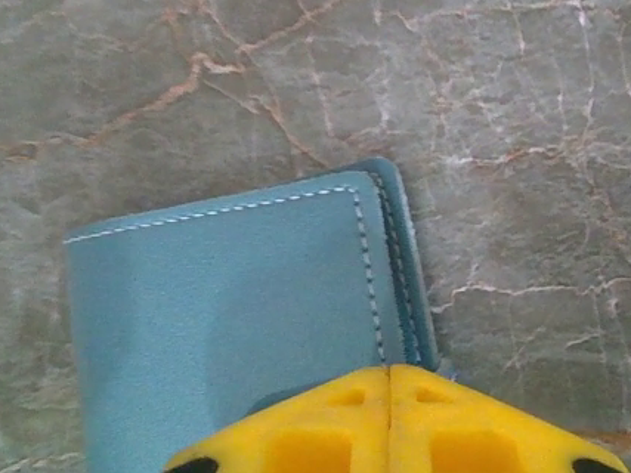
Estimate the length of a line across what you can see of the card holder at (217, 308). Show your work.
True span ≈ 7.5 cm
Edges: (80, 384), (425, 304)
Span in the image = sqrt((425 - 80)^2 + (384 - 304)^2) = 354 px
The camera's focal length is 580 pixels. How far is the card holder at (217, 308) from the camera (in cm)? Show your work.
Distance from the camera = focal length * true span / span in the image = 580 * 7.5 / 354 = 12.3 cm
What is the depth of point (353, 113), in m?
0.12
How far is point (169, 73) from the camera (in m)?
0.14
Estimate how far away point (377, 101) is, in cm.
12.3
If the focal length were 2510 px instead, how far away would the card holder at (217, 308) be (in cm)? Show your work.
Distance from the camera = focal length * true span / span in the image = 2510 * 7.5 / 354 = 53.2 cm
